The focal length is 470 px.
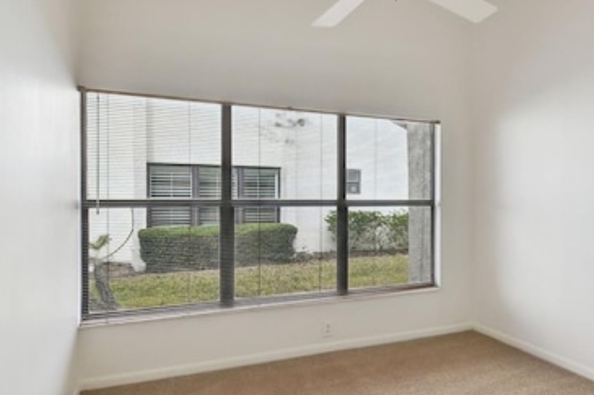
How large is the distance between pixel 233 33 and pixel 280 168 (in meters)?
1.06

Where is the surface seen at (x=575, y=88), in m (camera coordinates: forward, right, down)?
(3.08, 2.00, -0.79)

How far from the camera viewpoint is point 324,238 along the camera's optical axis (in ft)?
12.9

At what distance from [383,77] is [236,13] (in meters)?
1.25

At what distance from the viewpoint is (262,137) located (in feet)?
12.2

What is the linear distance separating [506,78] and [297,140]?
184 centimetres

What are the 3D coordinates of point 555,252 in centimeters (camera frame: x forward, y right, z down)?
(328, 196, 42)

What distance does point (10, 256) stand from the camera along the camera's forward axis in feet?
6.20

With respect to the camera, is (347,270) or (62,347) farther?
(347,270)

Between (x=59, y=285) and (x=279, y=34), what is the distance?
2252mm

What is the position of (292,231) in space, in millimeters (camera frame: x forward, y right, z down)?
(3830, -13, 271)

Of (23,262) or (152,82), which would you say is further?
(152,82)

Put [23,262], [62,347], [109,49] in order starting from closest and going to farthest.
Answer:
[23,262], [62,347], [109,49]

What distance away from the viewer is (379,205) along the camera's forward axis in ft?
13.2

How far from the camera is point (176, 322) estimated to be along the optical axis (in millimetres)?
3543

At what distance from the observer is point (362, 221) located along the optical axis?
13.1 ft

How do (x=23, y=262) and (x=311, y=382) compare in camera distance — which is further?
(x=311, y=382)

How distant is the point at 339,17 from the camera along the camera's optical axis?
8.63ft

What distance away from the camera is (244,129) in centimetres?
368

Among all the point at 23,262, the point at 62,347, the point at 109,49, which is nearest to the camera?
the point at 23,262

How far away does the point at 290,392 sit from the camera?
10.3 feet

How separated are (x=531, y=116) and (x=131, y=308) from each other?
3.31 metres

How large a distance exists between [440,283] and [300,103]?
6.60 ft
